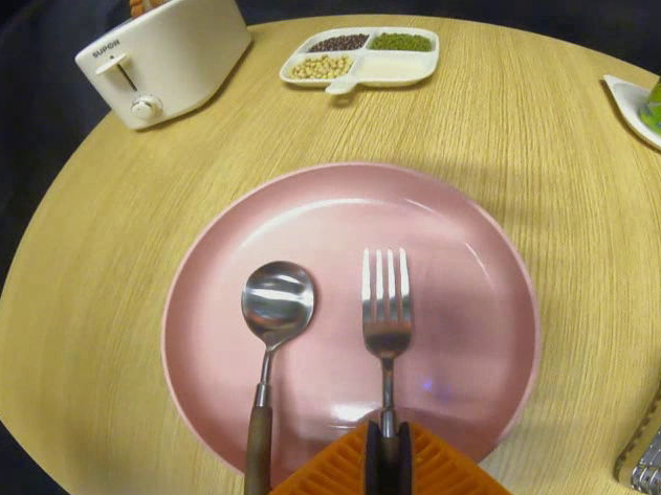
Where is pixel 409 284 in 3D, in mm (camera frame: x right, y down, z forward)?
(42, 22, 179)

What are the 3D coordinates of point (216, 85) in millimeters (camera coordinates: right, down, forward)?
(-135, -210, 330)

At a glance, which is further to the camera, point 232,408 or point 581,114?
point 581,114

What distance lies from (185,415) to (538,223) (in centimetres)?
24.6

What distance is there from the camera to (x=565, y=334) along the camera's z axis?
0.155 meters

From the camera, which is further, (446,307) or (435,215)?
(435,215)

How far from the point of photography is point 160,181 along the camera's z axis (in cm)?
28.7

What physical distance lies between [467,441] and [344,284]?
0.117 metres

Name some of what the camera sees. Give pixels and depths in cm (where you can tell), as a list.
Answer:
- fork (387,311): 17.1 cm
- divided tray (360,58): 30.5 cm
- round wooden table (601,244): 17.5 cm
- cream toaster (167,50)
- pink plate (465,244): 18.1 cm

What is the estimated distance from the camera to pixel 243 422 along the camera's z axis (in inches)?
6.26

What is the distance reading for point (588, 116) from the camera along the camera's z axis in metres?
0.233

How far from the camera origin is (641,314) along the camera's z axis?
0.146 meters

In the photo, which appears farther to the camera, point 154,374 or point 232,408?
point 154,374

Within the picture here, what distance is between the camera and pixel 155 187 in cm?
28.4

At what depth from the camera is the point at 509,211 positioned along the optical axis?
20.1 centimetres

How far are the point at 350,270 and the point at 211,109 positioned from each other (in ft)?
0.909

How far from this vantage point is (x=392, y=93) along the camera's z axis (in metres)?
0.284

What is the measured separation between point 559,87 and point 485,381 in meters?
0.335
